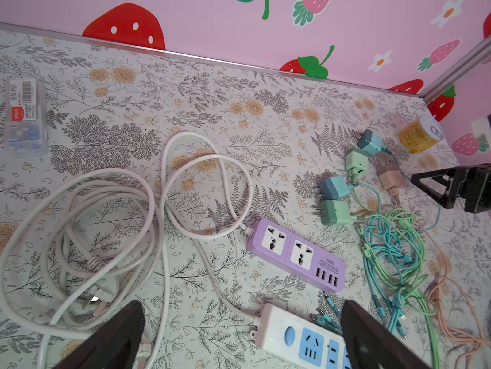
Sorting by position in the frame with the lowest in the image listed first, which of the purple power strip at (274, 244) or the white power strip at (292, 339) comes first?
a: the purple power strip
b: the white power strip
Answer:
b: the white power strip
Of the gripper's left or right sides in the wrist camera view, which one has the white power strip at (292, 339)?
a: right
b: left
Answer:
a: right
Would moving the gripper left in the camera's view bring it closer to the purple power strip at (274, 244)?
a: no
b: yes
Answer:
a: no
